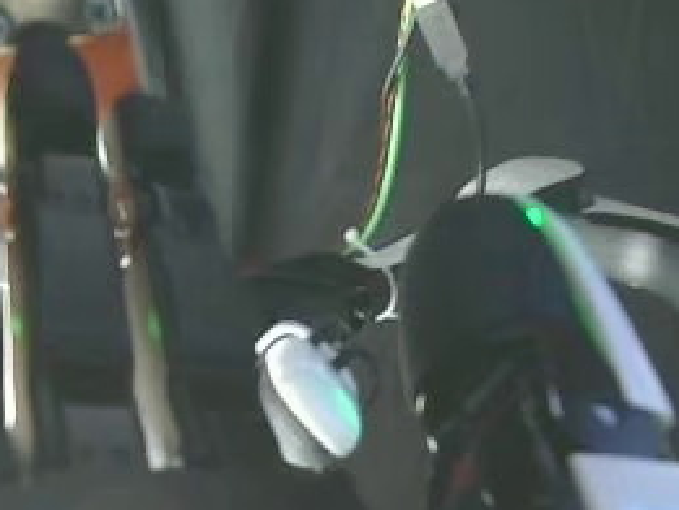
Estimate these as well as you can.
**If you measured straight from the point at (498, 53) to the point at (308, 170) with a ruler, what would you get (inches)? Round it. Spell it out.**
Eight inches.

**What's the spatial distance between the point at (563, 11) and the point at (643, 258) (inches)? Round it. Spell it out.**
Fifteen inches.

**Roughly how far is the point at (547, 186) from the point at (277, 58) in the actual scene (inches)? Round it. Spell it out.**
Twelve inches.

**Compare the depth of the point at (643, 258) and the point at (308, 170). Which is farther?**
The point at (308, 170).

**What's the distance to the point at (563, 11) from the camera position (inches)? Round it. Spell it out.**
Thirty-four inches.

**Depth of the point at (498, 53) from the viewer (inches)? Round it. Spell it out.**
Thirty-three inches.

